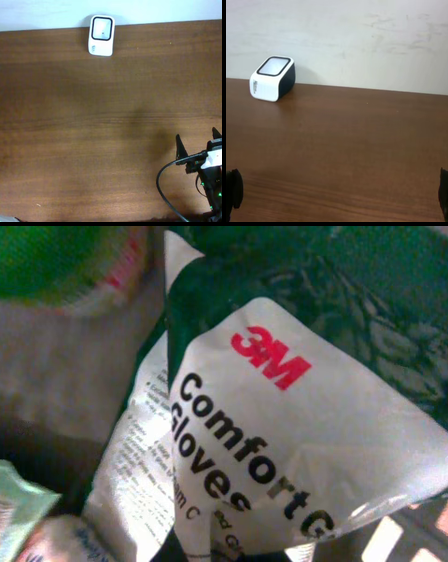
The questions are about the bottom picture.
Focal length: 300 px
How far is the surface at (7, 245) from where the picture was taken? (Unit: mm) 66 mm.
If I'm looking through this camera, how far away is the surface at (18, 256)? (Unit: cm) 6.8 cm.
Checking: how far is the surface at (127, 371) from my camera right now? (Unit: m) 0.153 m.
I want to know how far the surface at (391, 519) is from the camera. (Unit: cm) 14.6 cm.
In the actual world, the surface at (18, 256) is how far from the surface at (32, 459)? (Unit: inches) 4.9 in.
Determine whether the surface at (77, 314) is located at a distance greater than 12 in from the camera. No.
